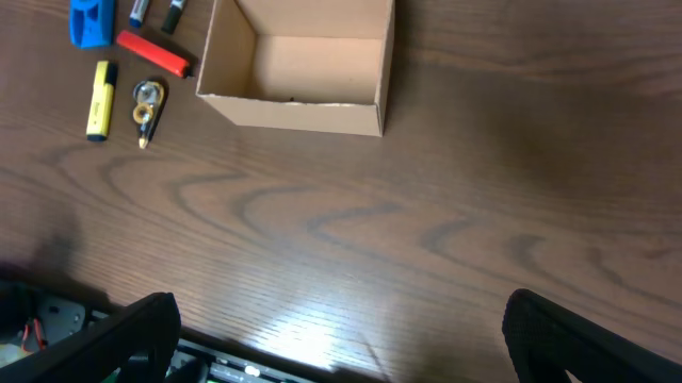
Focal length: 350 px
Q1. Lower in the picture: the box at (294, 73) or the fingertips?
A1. the fingertips

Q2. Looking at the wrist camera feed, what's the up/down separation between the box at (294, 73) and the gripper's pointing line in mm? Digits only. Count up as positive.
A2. +22

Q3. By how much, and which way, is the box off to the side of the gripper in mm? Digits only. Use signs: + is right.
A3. -59

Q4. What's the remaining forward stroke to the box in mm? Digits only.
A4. 401

